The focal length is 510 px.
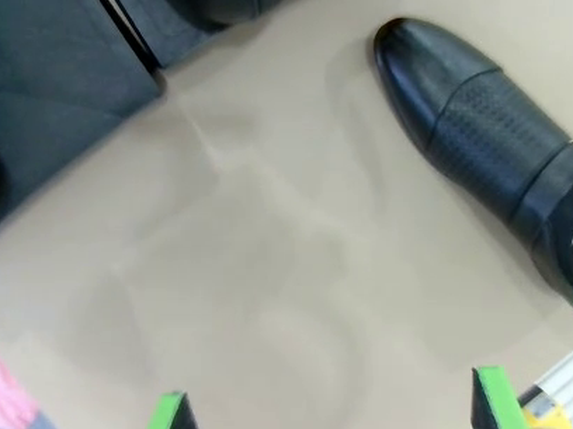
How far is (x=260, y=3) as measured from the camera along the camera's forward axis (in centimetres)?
21.9

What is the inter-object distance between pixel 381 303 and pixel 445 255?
0.062 meters

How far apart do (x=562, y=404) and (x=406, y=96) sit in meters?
0.486

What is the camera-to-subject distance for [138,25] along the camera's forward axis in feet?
0.885

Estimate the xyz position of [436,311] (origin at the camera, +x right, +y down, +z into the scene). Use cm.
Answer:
(11.7, 7.6, 38.2)

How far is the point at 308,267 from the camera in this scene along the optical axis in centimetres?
36.9

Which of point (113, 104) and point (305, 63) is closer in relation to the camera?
point (113, 104)

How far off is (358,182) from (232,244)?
0.330 feet

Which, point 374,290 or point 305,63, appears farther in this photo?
point 374,290

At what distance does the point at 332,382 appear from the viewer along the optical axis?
382mm

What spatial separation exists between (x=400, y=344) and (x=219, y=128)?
21.4 cm

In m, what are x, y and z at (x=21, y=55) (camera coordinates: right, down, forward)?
(-0.153, -0.093, 0.257)

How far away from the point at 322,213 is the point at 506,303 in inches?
6.80

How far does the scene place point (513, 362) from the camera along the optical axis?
15.58 inches

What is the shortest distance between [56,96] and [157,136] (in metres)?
0.090

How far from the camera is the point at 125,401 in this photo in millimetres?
369

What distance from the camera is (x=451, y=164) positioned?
1.089 ft

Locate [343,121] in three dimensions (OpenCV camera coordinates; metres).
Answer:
(0.040, -0.067, 0.357)

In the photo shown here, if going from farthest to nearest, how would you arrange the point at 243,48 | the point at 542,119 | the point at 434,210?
the point at 434,210 > the point at 243,48 > the point at 542,119

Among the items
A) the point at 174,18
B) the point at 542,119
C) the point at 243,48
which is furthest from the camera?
the point at 243,48

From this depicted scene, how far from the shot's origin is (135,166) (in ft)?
1.141

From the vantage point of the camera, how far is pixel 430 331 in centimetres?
38.4
